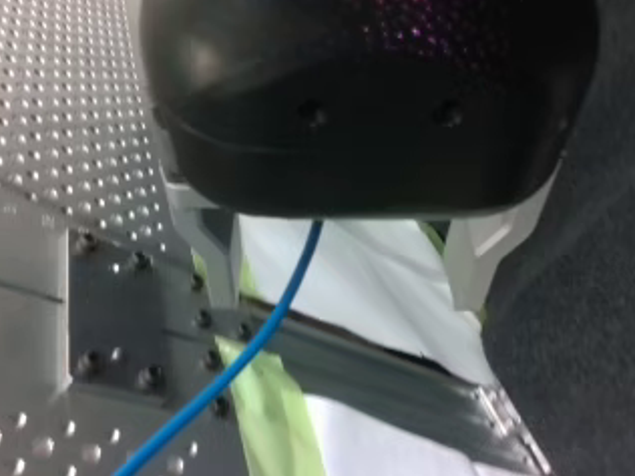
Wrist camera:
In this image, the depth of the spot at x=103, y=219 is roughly 35.9 cm.
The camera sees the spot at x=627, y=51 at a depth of 58.0 cm.
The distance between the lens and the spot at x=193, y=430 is 28.8 cm.
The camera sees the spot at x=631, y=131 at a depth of 56.2 cm.
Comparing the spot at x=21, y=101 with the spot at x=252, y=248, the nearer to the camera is the spot at x=21, y=101.
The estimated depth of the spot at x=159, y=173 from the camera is 44.3 cm.
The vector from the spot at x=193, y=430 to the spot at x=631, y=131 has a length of 47.6 cm.
